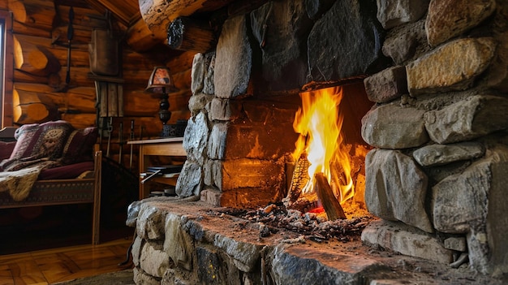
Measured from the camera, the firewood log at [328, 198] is 90 inches away.
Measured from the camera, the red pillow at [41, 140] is 153 inches away.
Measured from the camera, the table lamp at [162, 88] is 164 inches away.
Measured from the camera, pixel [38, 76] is 175 inches away.
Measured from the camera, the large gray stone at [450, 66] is 67 inches away.
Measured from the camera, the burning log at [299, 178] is 100 inches away.
